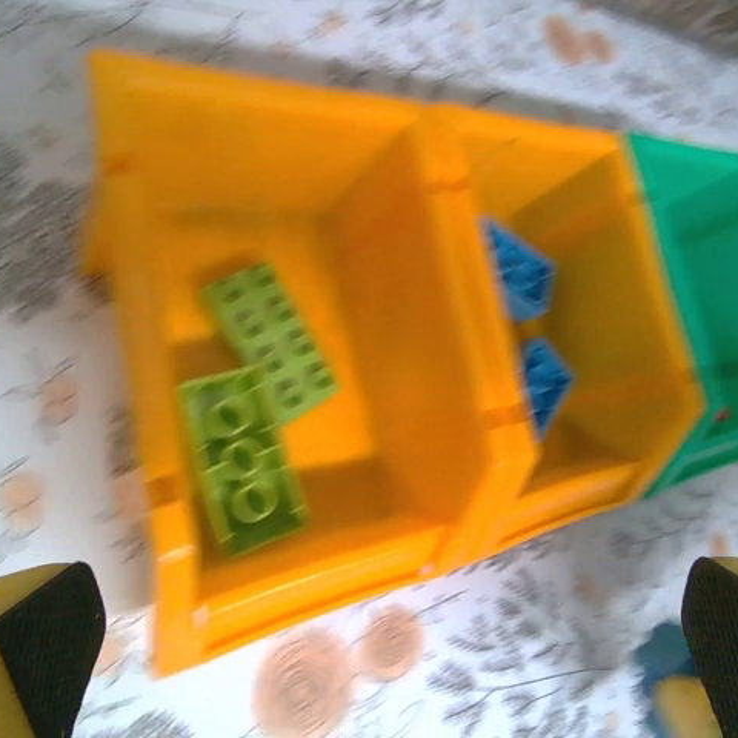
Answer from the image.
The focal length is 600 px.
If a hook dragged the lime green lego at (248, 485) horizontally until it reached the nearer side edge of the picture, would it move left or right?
left

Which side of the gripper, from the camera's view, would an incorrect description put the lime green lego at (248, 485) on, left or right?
right

